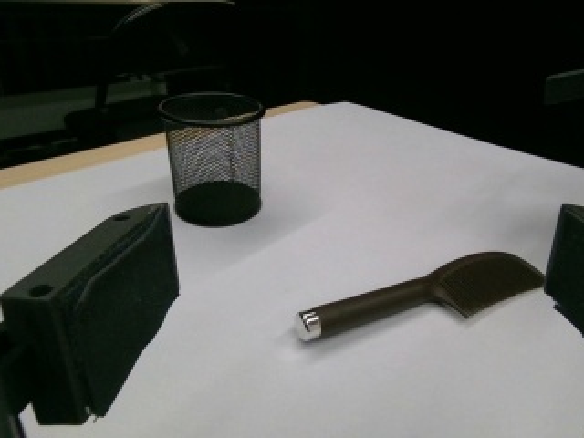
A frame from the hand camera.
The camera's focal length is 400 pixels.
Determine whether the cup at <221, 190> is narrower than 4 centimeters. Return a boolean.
False
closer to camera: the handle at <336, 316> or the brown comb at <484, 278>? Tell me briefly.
The handle is nearer.
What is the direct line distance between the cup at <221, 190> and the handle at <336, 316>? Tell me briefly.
My estimate is 16.0 centimeters.
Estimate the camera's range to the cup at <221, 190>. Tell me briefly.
Roughly 34.4 centimeters.
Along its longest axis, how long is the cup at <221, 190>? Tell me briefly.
About 12.6 centimeters.
